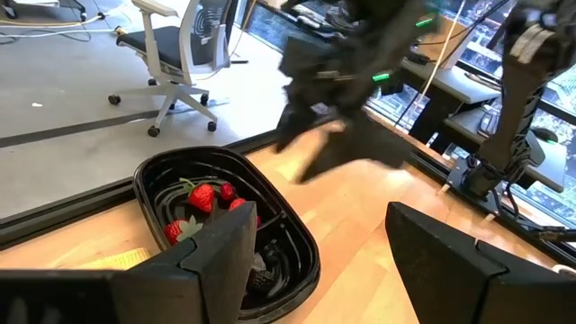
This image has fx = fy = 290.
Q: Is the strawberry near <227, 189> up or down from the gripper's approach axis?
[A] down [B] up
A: A
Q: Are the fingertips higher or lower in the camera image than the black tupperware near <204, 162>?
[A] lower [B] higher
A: A
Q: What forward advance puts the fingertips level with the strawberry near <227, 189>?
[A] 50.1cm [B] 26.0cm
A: B
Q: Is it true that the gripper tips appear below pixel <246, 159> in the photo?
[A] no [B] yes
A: B
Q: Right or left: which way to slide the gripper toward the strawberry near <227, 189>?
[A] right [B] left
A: B
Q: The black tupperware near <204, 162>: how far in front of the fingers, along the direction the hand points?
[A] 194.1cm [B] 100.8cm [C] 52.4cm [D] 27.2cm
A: D
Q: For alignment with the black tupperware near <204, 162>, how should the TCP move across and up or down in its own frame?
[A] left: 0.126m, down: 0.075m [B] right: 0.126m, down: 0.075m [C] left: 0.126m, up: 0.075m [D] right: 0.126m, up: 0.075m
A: A
